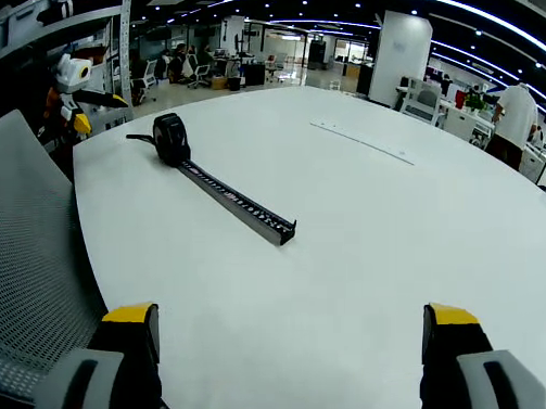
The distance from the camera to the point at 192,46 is 4.96m.
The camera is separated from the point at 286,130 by 0.56m.
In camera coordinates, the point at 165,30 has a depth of 4.59m.
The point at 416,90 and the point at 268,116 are 2.71m apart.
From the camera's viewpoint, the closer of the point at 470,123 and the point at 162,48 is the point at 470,123.
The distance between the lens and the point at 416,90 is 2.25m.
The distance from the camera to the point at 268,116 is 0.65m.
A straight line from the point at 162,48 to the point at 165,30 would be 0.57m long.
